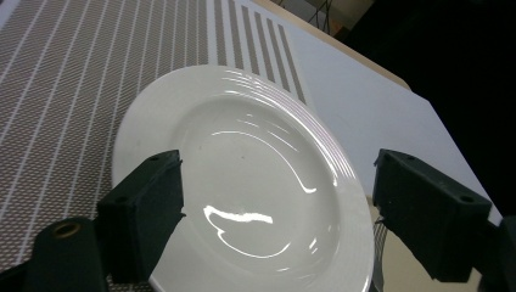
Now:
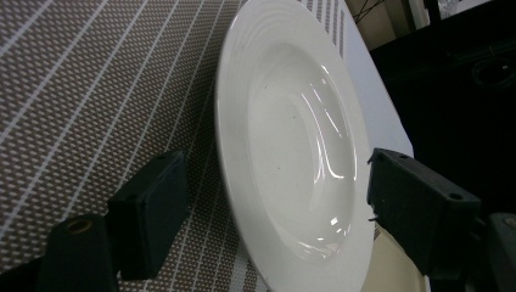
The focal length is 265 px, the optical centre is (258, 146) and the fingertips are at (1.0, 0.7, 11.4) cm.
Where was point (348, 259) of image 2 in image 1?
[343, 270]
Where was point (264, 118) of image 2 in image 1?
[207, 175]
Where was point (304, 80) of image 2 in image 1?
[240, 120]
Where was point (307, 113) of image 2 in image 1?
[259, 145]
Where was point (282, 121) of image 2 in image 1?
[230, 167]
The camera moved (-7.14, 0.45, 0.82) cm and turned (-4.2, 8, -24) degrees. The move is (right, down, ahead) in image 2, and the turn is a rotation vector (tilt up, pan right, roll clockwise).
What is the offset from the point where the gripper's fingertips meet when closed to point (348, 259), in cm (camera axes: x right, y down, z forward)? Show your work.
In image 1: (343, 270)
Lens distortion: small
Without the rotation = (343, 270) rotated by (4.2, -8, 24) degrees = (253, 260)
Disparity in x = 253 − 348 = -95 px
Pixels from centre = 253 − 258 = -5 px
Depth = (focal length × move right − pixels from centre × move ahead) ÷ disparity = (265 × (-7.14) − (-5) × 0.82) ÷ (-95) = (-1892.1 − (-4.1)) ÷ (-95) = -1888 ÷ (-95) = 19.9 cm
Right of the camera = (x − centre x) × depth ÷ focal length = (348 − 258) × 19.9 ÷ 265 = 6.8 cm
Down from the camera = (y − centre y) × depth ÷ focal length = (259 − 146) × 19.9 ÷ 265 = 8.5 cm
From the fingertips = (right, down, depth) − fingertips = (6.8, 8.5, 19.9) − (1.0, 0.7, 11.4) = (5.8, 7.8, 8.5) cm
Between the fingers? no
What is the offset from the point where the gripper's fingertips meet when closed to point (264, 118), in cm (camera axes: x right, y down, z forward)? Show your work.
In image 1: (207, 175)
Lens distortion: small
Without the rotation = (207, 175) rotated by (4.2, -8, 24) degrees = (165, 125)
Disparity in x = 165 − 264 = -99 px
Pixels from centre = 165 − 258 = -93 px
Depth = (focal length × move right − pixels from centre × move ahead) ÷ disparity = (265 × (-7.14) − (-93) × 0.82) ÷ (-99) = (-1892.1 − (-76.26)) ÷ (-99) = -1815.84 ÷ (-99) = 18.3 cm
Right of the camera = (x − centre x) × depth ÷ focal length = (264 − 258) × 18.3 ÷ 265 = 0.4 cm
Down from the camera = (y − centre y) × depth ÷ focal length = (118 − 146) × 18.3 ÷ 265 = -1.9 cm
From the fingertips = (right, down, depth) − fingertips = (0.4, -1.9, 18.3) − (1.0, 0.7, 11.4) = (-0.6, -2.6, 6.9) cm
Between the fingers? no
